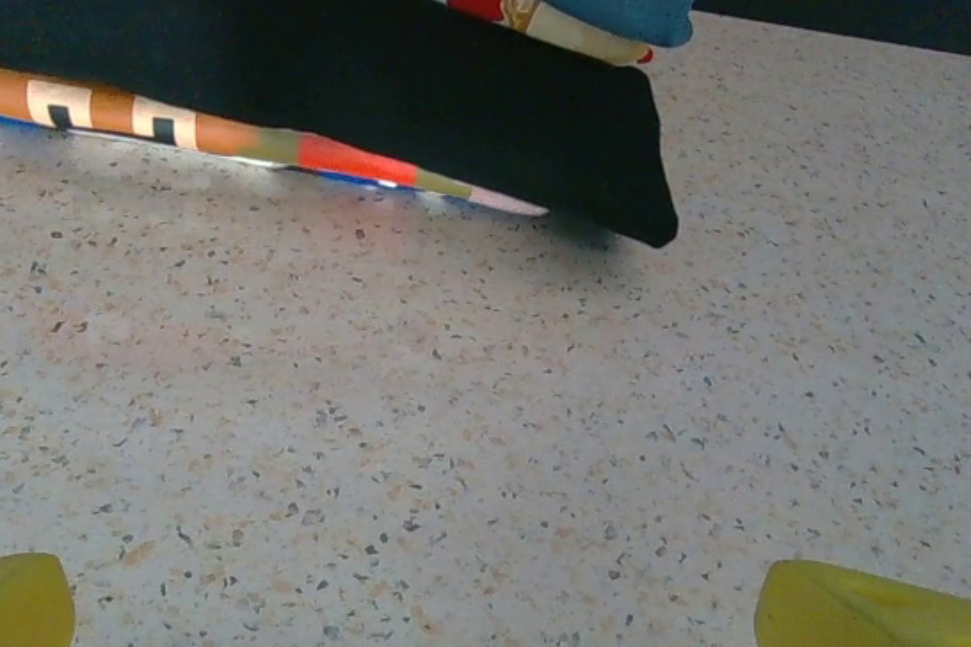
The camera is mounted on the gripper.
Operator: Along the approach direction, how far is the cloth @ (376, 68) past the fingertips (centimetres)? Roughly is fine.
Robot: 15 centimetres ahead.
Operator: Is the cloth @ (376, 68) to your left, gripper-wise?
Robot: yes
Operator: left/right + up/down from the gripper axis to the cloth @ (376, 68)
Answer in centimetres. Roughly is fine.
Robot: Shift 1 centimetre to the left and 5 centimetres up.
